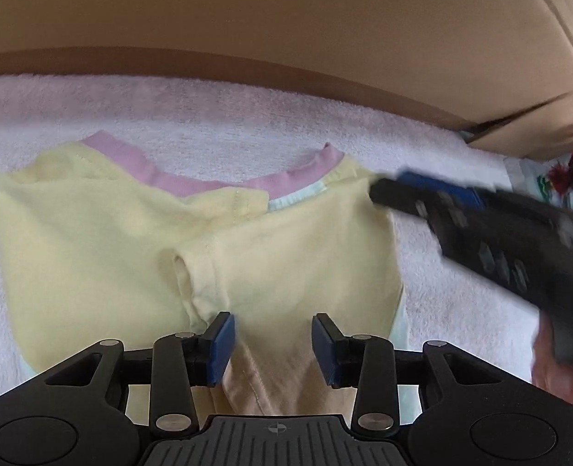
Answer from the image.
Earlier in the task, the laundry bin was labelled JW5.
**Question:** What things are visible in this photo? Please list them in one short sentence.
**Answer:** The photo shows crumpled pale yellow fabric with a pinkish-purple strip, a light grey surface, a brown area at the top, and black gripper parts.

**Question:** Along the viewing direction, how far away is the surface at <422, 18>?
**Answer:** about 5.2 inches

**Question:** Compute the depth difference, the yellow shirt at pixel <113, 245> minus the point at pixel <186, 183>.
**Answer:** about -1.0 inches

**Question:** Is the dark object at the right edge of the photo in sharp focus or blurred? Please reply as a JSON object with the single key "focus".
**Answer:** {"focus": "blurred"}

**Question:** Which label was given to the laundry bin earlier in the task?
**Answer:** The label was JW5.

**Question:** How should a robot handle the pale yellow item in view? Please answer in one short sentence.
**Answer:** It should pinch a raised fold of the soft fabric gently and lift it slowly to avoid snagging or dragging it.

